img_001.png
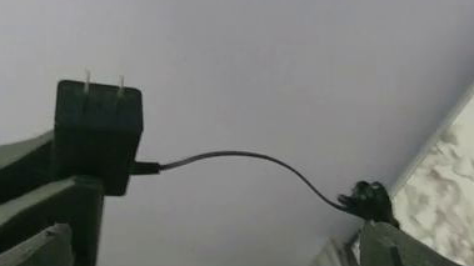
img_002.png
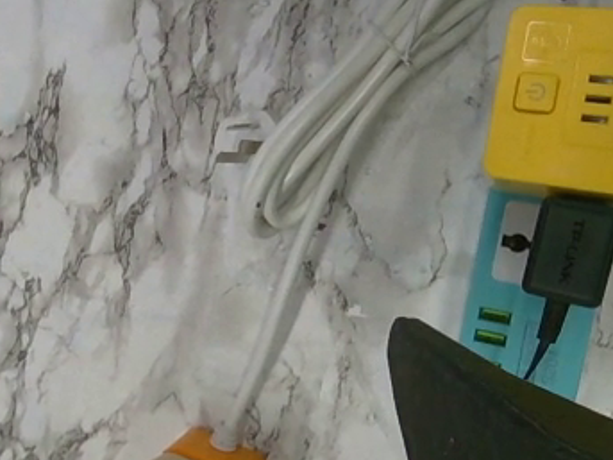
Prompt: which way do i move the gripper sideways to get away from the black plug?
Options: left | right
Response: left

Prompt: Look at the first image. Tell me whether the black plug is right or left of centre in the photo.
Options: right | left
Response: left

